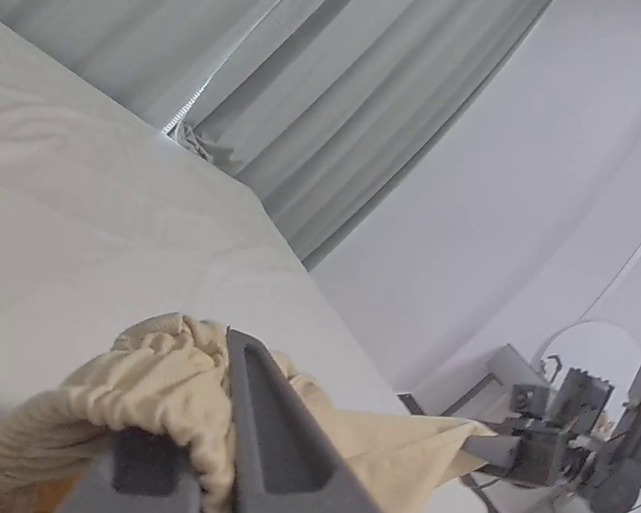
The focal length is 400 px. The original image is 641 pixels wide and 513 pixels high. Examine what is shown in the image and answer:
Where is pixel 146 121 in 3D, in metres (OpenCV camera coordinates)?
(-0.578, -0.438, 1.212)

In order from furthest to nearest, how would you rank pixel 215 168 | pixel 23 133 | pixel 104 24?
pixel 215 168
pixel 104 24
pixel 23 133

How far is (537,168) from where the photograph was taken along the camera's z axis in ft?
6.977

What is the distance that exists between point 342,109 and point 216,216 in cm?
90.1

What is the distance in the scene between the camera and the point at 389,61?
1.645m

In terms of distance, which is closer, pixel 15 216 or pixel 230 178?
pixel 15 216

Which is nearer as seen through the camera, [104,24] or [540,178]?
[104,24]

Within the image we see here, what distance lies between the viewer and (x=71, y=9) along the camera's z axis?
804 millimetres

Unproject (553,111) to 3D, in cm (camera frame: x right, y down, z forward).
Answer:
(133.8, -70.4, 210.1)

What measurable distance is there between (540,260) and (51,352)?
2344mm

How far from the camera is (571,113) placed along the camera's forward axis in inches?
81.40

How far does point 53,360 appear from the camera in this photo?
350 mm

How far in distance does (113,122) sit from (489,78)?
2139 millimetres

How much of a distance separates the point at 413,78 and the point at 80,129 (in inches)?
61.43

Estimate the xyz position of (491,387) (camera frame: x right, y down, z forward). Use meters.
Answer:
(0.982, 0.770, 2.380)

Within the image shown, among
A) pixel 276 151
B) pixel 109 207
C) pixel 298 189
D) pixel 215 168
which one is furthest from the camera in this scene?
pixel 298 189

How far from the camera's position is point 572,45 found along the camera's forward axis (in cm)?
207.0

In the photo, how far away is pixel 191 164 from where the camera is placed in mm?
1280

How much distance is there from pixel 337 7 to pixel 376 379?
1.225 metres

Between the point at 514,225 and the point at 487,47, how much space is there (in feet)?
3.115

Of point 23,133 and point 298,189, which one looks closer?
point 23,133

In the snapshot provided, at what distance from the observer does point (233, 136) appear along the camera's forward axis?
4.743 ft

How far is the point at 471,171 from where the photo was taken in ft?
7.318
